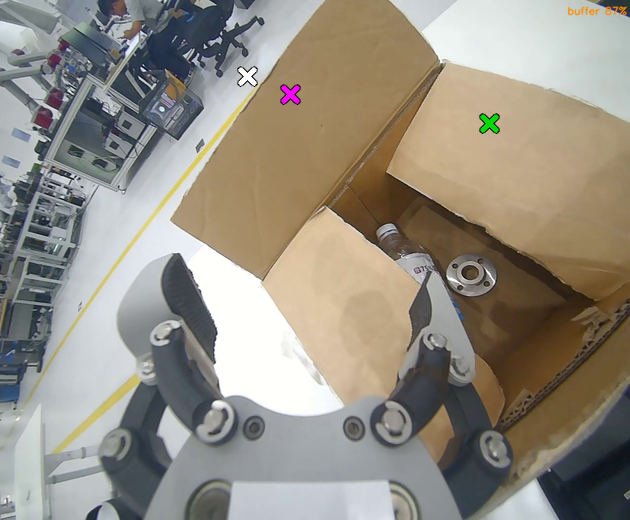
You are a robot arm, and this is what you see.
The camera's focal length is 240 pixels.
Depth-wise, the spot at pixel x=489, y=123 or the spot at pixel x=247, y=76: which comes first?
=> The spot at pixel x=489, y=123.
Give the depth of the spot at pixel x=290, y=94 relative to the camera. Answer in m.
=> 0.234 m.
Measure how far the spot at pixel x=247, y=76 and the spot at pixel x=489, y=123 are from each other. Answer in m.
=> 2.480 m.
